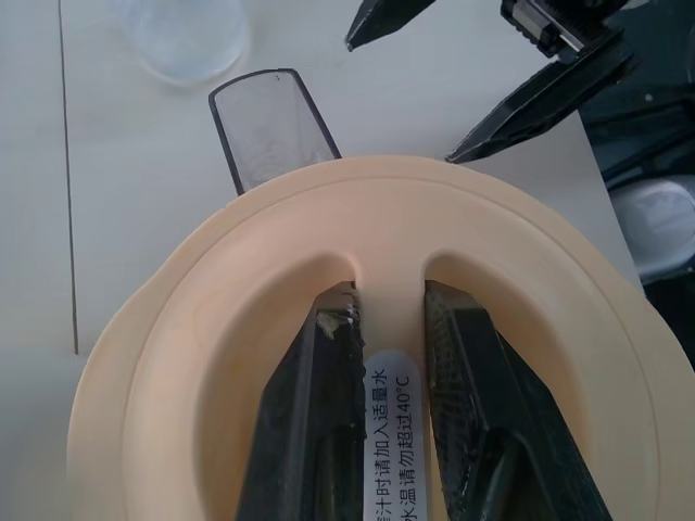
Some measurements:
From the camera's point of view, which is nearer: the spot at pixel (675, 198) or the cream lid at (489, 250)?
That would be the cream lid at (489, 250).
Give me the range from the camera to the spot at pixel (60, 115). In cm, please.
Depth: 31.1 cm.
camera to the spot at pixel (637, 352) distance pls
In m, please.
About 0.095 m.
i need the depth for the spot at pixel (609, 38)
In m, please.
0.165 m from the camera.
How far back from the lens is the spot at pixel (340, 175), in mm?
About 112 mm from the camera.
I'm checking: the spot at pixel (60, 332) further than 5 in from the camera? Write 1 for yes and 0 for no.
1
